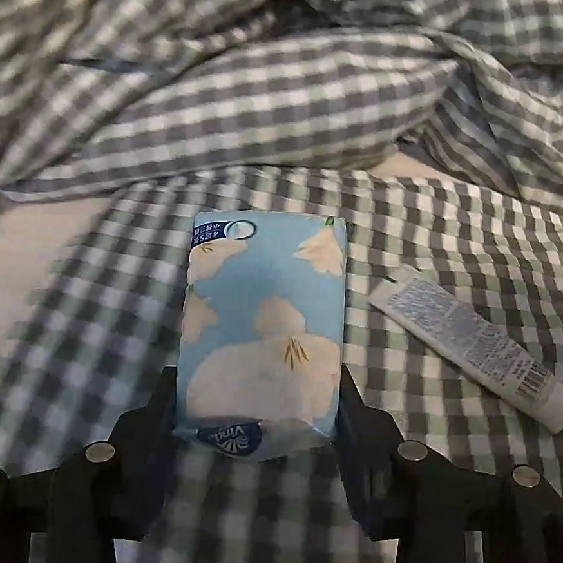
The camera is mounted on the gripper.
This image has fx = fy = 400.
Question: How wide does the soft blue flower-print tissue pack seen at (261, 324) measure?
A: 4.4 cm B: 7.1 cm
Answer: A

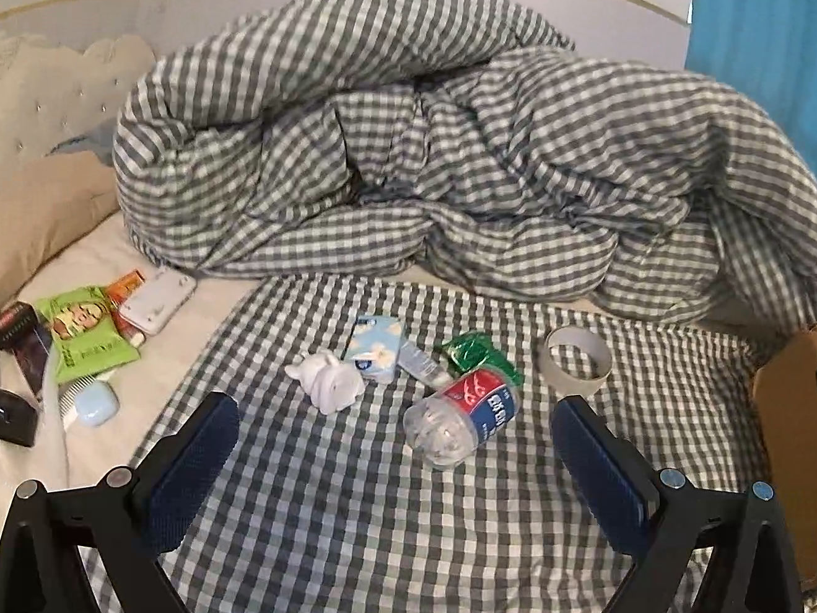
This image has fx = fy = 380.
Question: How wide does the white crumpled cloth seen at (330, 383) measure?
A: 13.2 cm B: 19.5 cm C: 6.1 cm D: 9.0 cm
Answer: C

